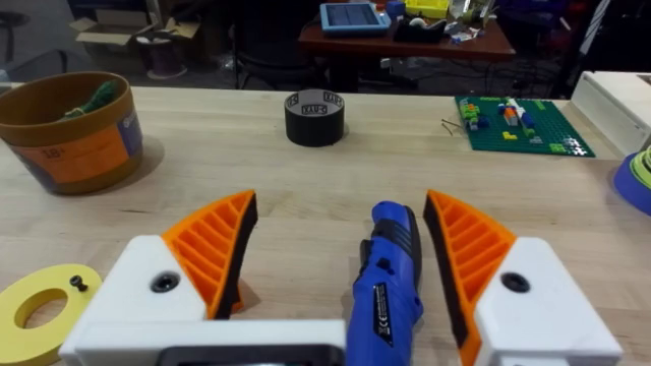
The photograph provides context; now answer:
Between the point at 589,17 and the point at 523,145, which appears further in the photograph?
the point at 589,17

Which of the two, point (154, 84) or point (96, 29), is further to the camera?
point (96, 29)

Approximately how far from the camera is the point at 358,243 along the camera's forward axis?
382mm

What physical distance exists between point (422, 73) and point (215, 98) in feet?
9.09

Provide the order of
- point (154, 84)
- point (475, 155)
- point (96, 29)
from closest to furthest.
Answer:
1. point (475, 155)
2. point (154, 84)
3. point (96, 29)

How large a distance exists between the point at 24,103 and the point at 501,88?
308.6 cm

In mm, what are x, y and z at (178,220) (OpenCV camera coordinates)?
(-164, 46, 404)

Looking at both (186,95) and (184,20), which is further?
(184,20)

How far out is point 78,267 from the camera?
334 millimetres

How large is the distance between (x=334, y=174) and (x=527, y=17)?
3.28 metres

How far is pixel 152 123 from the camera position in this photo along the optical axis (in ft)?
1.86

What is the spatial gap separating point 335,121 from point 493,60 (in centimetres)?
87.8

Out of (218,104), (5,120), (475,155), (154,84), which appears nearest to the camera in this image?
(5,120)

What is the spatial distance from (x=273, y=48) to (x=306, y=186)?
5.221 ft

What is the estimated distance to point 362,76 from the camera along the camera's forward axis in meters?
2.92

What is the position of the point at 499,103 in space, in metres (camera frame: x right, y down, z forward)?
(0.287, -0.126, 0.626)

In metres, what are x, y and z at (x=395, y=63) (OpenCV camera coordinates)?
(0.570, -0.993, 3.230)

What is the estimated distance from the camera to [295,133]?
0.52 metres

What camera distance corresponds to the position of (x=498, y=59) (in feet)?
3.80

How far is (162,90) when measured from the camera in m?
0.65

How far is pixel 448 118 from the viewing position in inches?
23.41

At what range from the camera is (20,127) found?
363mm

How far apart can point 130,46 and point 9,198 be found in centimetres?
310.8
